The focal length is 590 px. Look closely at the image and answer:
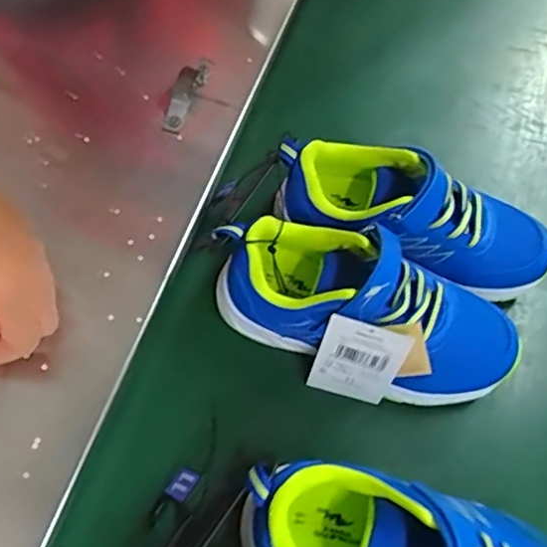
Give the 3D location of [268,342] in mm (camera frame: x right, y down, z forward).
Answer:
(-4, 46, 399)

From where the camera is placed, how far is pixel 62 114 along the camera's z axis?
0.729 meters

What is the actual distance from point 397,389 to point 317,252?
0.337 ft

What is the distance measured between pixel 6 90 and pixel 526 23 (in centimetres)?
58.1

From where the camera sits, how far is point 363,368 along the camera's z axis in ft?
1.197

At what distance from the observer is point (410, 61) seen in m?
0.575

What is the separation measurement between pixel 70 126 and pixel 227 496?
0.570 m

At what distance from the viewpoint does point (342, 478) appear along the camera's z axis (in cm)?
32.2

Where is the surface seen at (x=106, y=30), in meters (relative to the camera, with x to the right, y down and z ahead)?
(-0.204, -0.298, 0.719)

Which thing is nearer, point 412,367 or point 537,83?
point 412,367

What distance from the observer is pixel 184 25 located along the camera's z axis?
74.4 centimetres

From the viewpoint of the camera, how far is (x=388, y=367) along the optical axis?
0.360m

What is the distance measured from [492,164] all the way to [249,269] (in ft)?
0.819

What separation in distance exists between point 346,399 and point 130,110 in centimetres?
51.0

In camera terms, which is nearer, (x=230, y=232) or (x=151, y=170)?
(x=230, y=232)

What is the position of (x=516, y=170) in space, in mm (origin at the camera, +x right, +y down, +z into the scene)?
(197, -84, 484)

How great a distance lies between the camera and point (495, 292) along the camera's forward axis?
0.414 m

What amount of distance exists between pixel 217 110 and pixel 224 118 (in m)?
0.013

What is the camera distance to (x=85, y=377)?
0.673 meters

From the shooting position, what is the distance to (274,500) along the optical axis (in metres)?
0.296

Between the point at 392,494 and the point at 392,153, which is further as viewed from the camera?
the point at 392,153

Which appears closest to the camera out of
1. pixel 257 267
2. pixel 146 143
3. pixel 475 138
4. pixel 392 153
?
pixel 257 267

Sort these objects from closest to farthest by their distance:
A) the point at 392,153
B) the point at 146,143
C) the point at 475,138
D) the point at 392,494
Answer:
the point at 392,494
the point at 392,153
the point at 475,138
the point at 146,143
